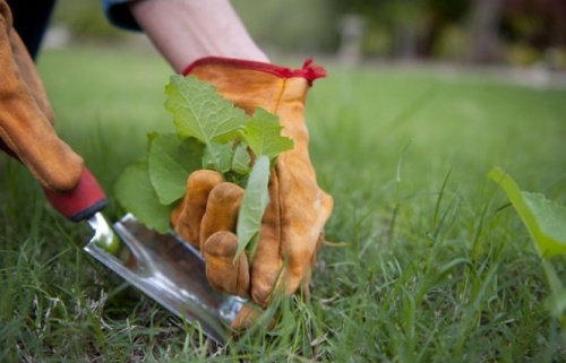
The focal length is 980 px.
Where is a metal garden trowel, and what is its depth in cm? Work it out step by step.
Pixel: (151, 261)
Edge pixels: (46, 191), (228, 322)
Size in the image = sqrt((228 - 46)^2 + (322 - 191)^2) = 224 px
Actual size ≈ 18.0 cm
Distance from the camera = focal length * actual size / size in the image = 980 * 18.0 / 224 = 78.8 cm
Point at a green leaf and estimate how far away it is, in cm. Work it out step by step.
Pixel: (253, 205)
Edge pixels: (234, 260), (264, 155)
Size in the image = sqrt((264 - 234)^2 + (260 - 155)^2) = 109 px
Actual size ≈ 7.8 cm
Distance from the camera = focal length * actual size / size in the image = 980 * 7.8 / 109 = 70.1 cm
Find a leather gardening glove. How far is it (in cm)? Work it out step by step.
Pixel: (284, 187)
Edge pixels: (248, 327), (264, 65)
Size in the image = sqrt((264 - 248)^2 + (327 - 65)^2) = 262 px
Actual size ≈ 20.1 cm
Distance from the camera = focal length * actual size / size in the image = 980 * 20.1 / 262 = 75.2 cm
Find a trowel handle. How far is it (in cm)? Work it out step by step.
Pixel: (79, 198)
Edge pixels: (52, 205), (103, 192)
Size in the image = sqrt((103 - 52)^2 + (205 - 192)^2) = 53 px
Actual size ≈ 4.1 cm
Distance from the camera = focal length * actual size / size in the image = 980 * 4.1 / 53 = 75.8 cm
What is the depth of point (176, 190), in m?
0.775
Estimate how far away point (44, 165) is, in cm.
73.9
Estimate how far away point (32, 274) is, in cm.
73.0
